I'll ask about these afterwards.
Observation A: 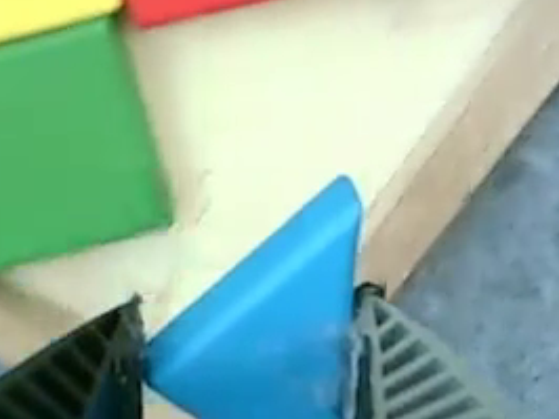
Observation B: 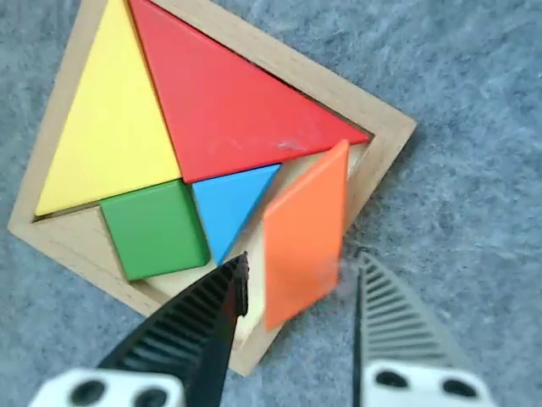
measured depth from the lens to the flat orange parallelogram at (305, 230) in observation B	0.12 m
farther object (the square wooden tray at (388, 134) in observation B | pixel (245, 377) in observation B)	pixel (245, 377) in observation B
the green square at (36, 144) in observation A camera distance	0.14 m
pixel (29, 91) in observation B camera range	0.15 m
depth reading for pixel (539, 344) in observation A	0.17 m
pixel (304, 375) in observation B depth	0.16 m
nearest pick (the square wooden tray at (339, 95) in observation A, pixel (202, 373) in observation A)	pixel (202, 373) in observation A
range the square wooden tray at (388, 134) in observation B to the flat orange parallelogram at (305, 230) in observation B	0.04 m
